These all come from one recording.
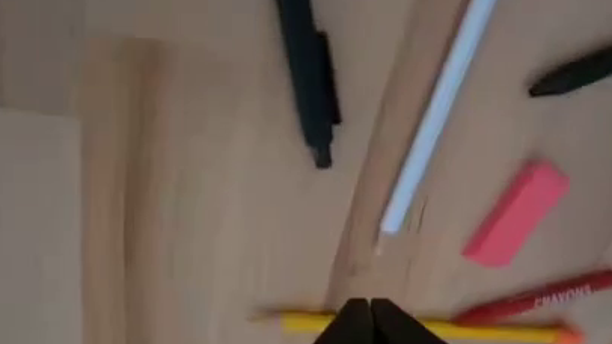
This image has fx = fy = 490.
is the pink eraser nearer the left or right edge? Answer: Right
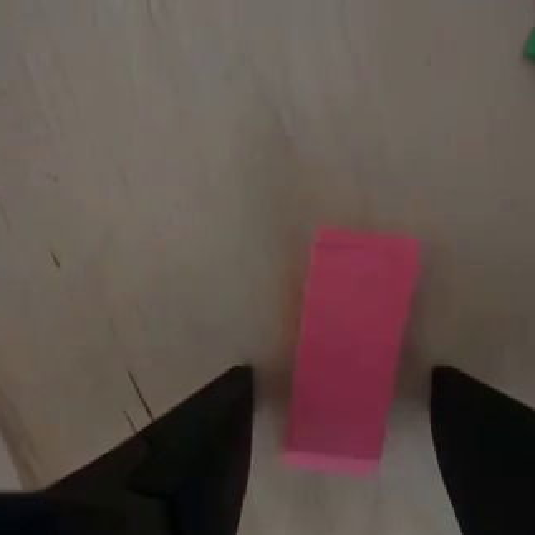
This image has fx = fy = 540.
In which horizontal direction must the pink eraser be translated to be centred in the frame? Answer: Left
